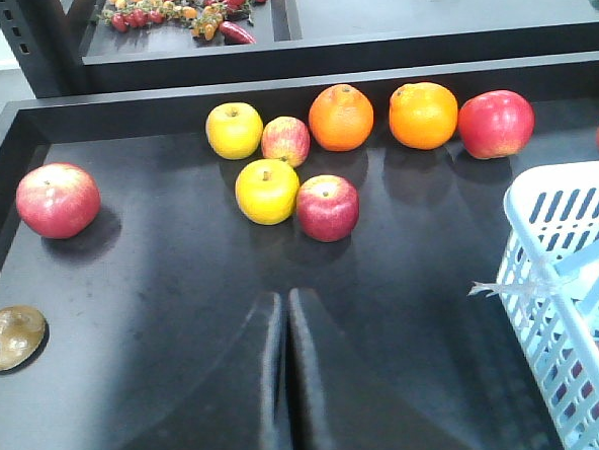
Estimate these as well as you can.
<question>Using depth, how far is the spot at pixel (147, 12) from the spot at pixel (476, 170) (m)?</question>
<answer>The distance from the spot at pixel (147, 12) to the spot at pixel (476, 170) is 0.698 metres.</answer>
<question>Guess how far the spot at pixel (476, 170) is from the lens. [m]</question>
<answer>The range from the camera to the spot at pixel (476, 170) is 0.692 metres.</answer>
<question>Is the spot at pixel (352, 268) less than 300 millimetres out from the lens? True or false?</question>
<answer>false</answer>
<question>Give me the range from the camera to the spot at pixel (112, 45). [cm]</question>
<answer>The camera is separated from the spot at pixel (112, 45) by 93.6 centimetres.</answer>
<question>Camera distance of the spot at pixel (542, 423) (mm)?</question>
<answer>The z-distance from the camera to the spot at pixel (542, 423) is 476 millimetres.</answer>
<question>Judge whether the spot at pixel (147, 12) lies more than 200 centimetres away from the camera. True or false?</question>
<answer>false</answer>
